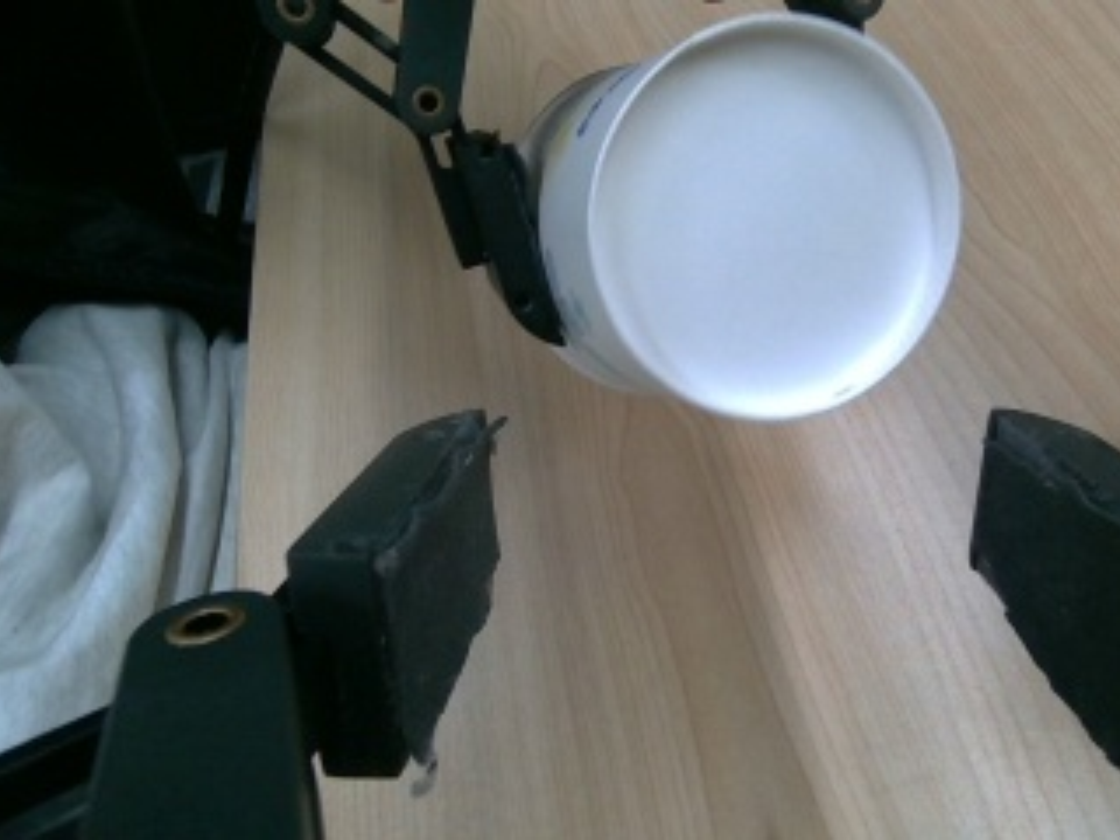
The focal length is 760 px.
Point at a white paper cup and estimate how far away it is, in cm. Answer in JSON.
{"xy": [743, 176], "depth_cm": 11.0}
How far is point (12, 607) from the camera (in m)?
0.178
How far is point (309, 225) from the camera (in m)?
0.293
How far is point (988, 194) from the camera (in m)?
0.255
